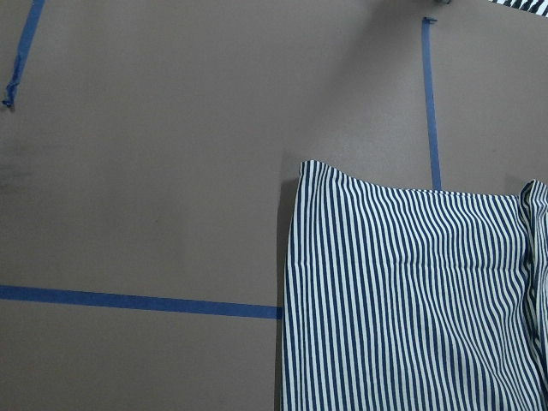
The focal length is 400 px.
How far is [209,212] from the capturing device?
0.342m

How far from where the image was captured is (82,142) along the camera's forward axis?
33.6 cm

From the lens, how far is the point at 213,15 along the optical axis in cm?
40.4

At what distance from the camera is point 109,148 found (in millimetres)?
340

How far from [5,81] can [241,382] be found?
317 millimetres

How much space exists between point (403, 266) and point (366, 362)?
0.092 m

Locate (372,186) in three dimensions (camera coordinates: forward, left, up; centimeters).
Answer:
(38.7, -9.5, 2.1)

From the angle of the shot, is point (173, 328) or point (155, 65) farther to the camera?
point (155, 65)

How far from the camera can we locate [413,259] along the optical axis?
14.46 inches

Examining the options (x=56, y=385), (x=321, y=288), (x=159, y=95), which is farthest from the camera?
(x=159, y=95)

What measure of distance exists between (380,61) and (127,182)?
0.971 feet

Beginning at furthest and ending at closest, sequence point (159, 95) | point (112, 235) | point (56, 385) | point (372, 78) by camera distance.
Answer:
point (372, 78)
point (159, 95)
point (112, 235)
point (56, 385)

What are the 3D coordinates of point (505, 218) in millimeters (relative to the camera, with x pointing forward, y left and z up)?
(399, -232, -11)

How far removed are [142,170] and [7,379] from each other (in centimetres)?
18.0

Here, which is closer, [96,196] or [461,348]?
[96,196]

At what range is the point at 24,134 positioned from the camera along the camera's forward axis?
32.7 cm

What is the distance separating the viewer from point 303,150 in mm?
382

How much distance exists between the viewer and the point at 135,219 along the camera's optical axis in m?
0.327

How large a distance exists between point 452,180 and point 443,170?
13 mm

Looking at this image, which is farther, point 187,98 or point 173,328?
point 187,98

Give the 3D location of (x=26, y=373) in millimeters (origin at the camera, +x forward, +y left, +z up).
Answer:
(278, 175, -117)

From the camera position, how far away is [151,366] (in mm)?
297

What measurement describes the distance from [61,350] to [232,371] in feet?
0.413
